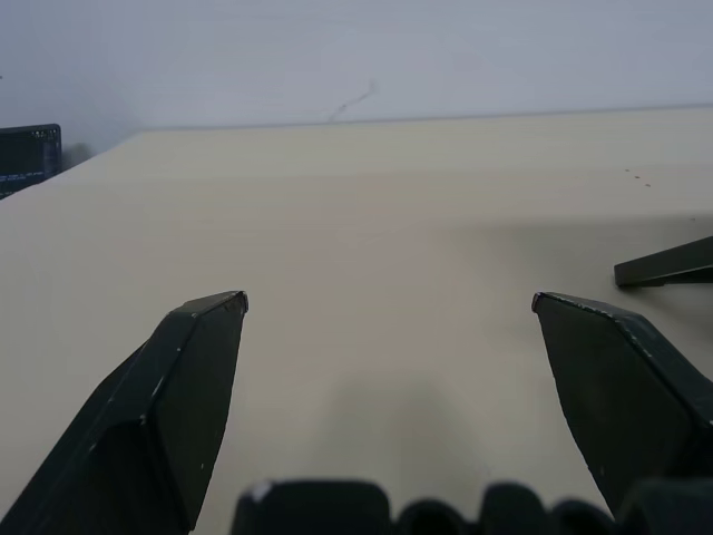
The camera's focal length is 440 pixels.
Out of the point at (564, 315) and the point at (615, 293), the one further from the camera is the point at (615, 293).
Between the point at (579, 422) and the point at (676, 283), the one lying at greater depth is the point at (676, 283).
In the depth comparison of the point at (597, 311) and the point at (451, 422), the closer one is the point at (597, 311).
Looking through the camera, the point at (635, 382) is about seven centimetres away.
